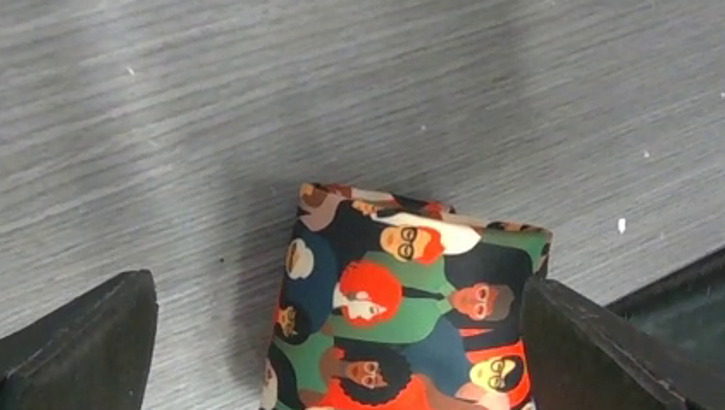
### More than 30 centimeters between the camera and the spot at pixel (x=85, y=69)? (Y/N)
N

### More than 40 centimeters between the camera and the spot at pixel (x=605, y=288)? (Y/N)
N

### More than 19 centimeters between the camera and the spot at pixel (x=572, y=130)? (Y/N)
Y

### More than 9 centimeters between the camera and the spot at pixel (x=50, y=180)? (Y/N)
Y

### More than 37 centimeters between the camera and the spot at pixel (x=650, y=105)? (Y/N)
N

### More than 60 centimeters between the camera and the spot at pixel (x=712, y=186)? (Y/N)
N

